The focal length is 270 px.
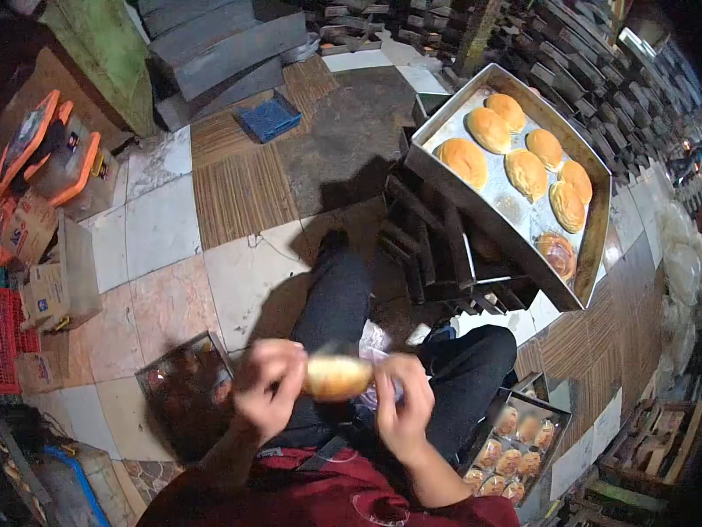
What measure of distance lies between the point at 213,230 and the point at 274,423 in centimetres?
88.2

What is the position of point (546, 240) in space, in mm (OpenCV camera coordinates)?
(352, -40, 387)

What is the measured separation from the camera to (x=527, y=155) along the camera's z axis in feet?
1.372

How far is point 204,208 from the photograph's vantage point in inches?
37.09

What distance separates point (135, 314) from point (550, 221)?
1.353 metres

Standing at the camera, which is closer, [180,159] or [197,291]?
[197,291]

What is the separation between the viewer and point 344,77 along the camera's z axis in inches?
46.89

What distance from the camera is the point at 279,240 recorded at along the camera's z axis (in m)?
0.938

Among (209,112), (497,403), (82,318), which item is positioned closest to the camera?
(497,403)

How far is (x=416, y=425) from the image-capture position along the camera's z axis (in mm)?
240

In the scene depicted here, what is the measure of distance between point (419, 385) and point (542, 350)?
1041 mm

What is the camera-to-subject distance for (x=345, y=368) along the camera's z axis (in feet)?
0.805

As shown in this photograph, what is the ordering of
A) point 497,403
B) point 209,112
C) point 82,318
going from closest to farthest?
point 497,403 → point 82,318 → point 209,112

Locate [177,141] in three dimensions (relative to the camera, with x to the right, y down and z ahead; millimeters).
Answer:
(-828, -601, 1012)

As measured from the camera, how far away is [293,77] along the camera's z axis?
3.724 ft

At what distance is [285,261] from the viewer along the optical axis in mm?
925

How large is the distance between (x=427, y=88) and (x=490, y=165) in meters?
1.087

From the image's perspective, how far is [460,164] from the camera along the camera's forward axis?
1.278 ft

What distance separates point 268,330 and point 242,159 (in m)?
0.706

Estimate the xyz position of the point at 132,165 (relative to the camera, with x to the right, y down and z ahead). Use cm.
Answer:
(-109.4, -50.8, 96.2)

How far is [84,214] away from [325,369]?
1.468 meters

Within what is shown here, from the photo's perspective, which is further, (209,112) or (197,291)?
(209,112)
